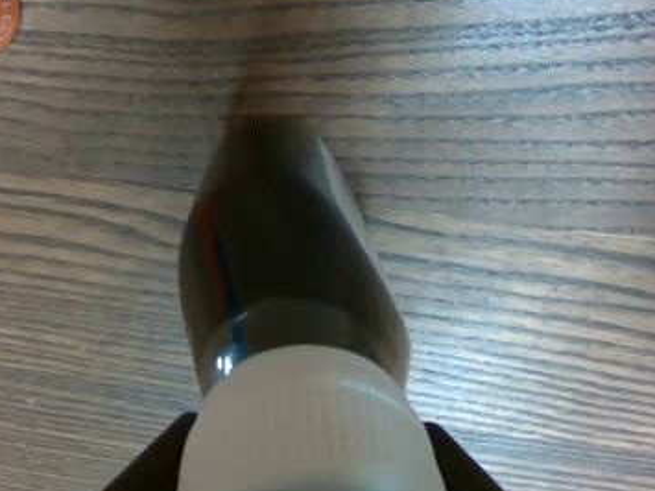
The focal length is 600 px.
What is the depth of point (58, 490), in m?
0.223
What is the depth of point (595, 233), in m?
0.158
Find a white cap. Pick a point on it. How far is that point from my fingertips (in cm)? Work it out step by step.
Where the fingertips would meet: pixel (302, 445), depth ≈ 9.5 cm
White cap: pixel (312, 488), depth ≈ 6.3 cm
Ahead = object depth − fingertip depth = 6.3 − 9.5 = -3.2 cm
Right of the fingertips ≈ 0.1 cm
Down from the fingertips ≈ -0.7 cm
Distance = √(ahead² + right² + down²) = √((-3.2)² + 0.1² + (-0.7)²) = 3.3 cm
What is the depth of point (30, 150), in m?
0.165
